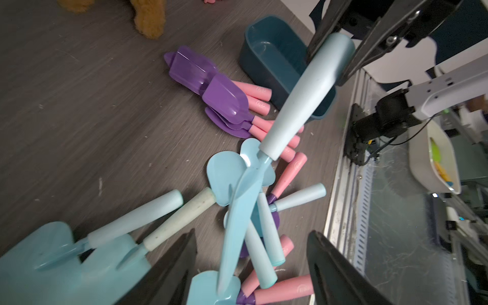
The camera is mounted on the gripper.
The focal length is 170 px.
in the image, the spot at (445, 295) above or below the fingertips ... below
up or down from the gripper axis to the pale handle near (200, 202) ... down
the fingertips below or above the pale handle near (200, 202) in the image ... below
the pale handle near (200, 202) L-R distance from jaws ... left: 6.6 centimetres
